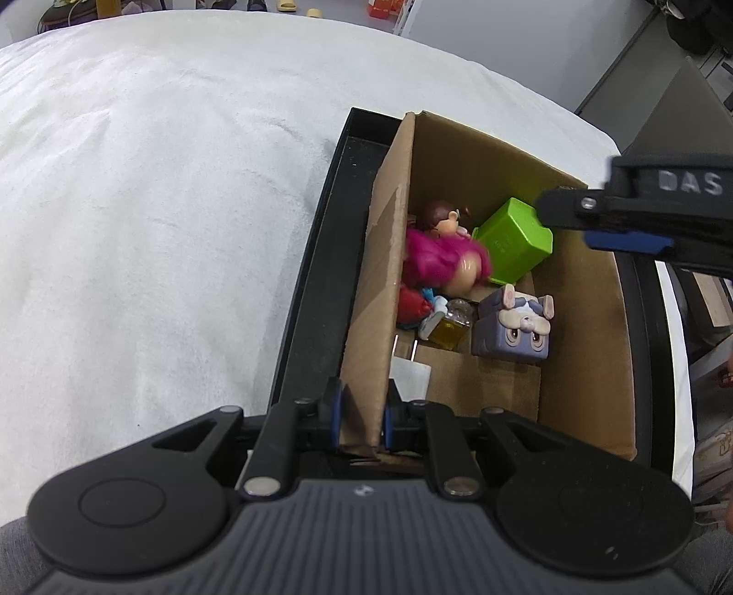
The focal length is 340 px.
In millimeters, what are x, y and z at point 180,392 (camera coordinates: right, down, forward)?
(-108, 50, 177)

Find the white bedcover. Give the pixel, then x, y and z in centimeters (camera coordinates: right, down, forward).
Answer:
[160, 229], at (-14.7, -5.7, 21.2)

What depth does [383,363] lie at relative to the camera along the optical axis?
122mm

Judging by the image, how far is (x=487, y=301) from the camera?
21.7 cm

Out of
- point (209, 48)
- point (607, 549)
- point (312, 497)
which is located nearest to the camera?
point (607, 549)

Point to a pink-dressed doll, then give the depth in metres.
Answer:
(445, 256), 0.203 metres

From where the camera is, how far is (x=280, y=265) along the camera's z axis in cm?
22.2

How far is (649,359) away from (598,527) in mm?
385

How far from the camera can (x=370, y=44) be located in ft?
1.331

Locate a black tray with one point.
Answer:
(316, 256)

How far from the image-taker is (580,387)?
0.181m

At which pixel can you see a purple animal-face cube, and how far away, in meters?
(515,327), 0.197 meters

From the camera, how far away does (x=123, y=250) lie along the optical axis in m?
0.199

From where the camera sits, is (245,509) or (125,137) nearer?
(245,509)

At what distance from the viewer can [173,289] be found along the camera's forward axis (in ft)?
0.649

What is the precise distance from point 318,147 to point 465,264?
172 mm

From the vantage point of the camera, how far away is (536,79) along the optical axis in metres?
1.149

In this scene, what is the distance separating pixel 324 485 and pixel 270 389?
139 mm

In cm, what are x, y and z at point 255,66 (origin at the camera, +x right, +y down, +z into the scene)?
(-13.1, -29.6, 32.7)

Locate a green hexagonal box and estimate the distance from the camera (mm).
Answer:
[513, 238], 213 mm

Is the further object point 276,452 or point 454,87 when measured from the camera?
point 454,87

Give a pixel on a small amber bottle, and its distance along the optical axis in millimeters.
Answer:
(451, 325), 205 millimeters

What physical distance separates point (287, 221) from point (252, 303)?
6.8 cm
